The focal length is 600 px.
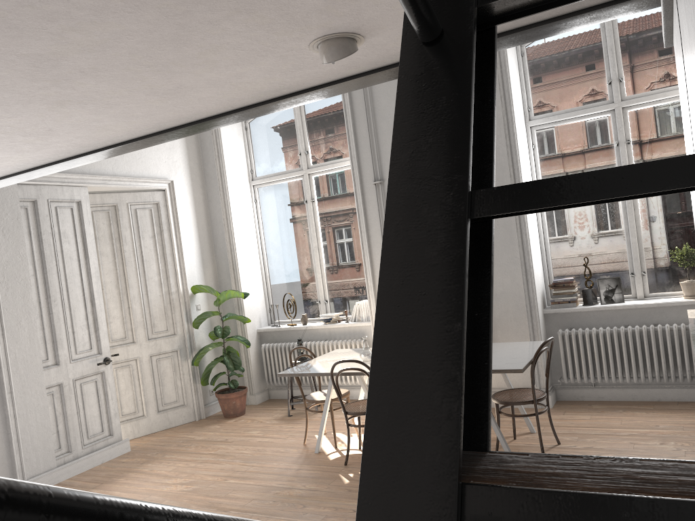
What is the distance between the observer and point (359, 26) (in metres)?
1.81

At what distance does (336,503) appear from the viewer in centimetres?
434

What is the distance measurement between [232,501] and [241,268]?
11.9 feet

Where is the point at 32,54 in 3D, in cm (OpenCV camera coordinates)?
(-89, -60, 171)

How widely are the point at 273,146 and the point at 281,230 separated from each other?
1.12m

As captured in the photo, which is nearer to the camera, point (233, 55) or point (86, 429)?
point (233, 55)

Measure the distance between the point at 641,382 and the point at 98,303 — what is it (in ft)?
17.8

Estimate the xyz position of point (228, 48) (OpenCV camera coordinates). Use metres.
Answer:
(-0.37, -0.67, 1.86)

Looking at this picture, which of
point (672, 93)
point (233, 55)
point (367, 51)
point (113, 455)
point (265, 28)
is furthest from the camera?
point (113, 455)

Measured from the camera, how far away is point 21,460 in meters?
5.34

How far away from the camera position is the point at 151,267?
23.3 ft

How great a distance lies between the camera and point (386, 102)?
6.55 metres

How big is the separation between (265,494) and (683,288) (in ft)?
13.7

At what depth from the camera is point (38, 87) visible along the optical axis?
1.99 m

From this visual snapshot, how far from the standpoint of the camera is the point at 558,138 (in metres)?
6.22

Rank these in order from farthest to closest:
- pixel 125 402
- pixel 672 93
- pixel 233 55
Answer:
pixel 125 402 > pixel 672 93 > pixel 233 55

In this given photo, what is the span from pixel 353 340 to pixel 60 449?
3254mm

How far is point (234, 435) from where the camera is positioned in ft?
21.1

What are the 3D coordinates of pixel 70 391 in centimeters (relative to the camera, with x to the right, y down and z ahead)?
(-270, 123, 586)

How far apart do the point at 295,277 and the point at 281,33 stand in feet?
20.3

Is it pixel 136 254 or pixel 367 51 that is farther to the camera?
pixel 136 254

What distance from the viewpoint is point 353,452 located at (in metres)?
5.41

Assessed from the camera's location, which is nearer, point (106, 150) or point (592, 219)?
point (106, 150)
